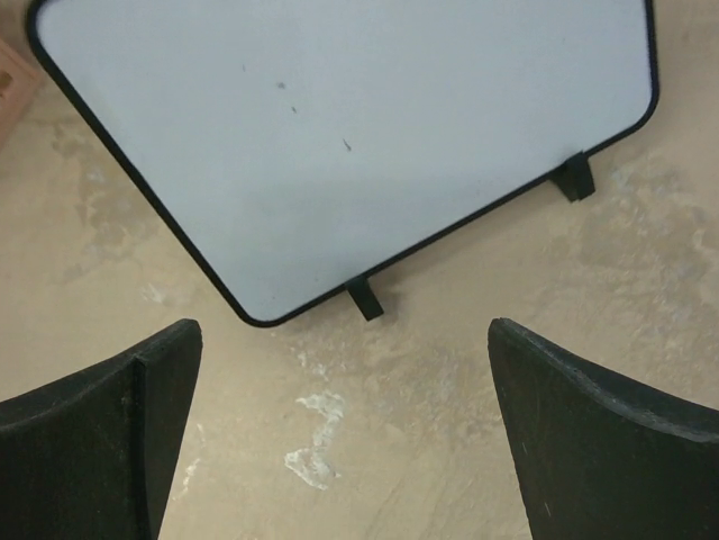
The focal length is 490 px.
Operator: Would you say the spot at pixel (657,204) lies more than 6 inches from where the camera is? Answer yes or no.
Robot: Yes.
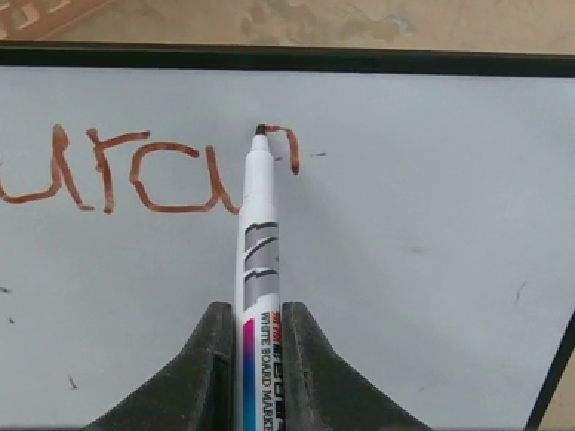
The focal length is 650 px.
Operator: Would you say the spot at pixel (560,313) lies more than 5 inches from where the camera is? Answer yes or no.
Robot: Yes.
